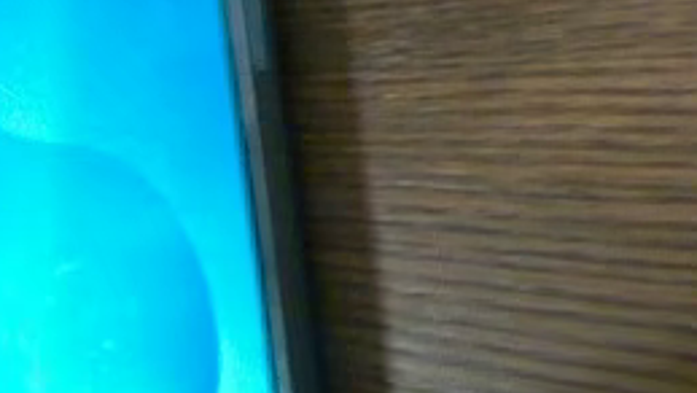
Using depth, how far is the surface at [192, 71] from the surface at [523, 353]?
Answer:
2.0 in.
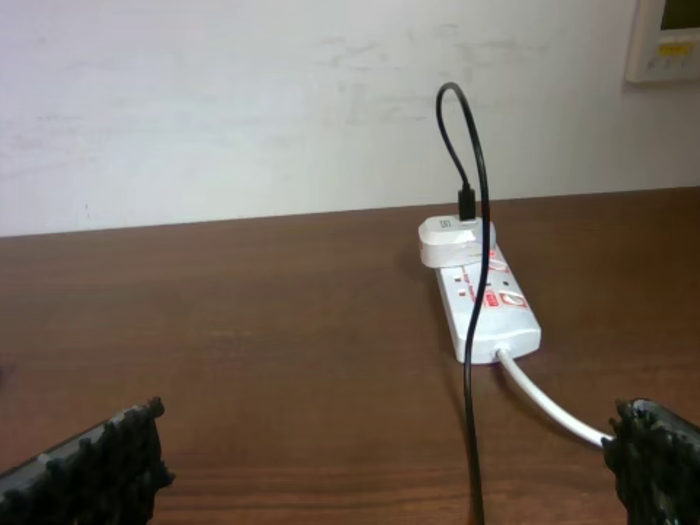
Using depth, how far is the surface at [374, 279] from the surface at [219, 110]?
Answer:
11.1 in.
